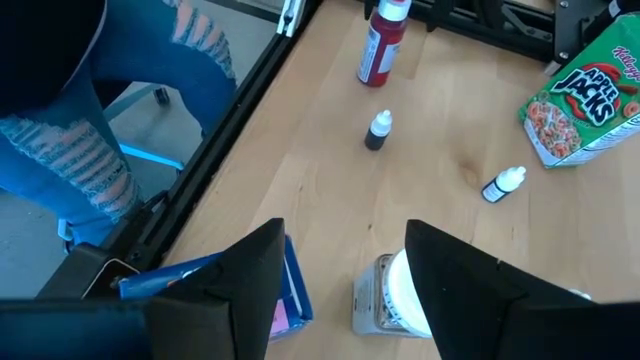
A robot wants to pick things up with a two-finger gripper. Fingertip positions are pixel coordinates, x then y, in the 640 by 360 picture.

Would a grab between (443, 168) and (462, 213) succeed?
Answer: No

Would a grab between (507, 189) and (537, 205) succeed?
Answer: No

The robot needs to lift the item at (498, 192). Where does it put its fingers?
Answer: [[482, 173], [514, 205]]

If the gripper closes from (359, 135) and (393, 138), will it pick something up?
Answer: Yes

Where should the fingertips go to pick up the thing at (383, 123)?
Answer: [[367, 124], [386, 149]]

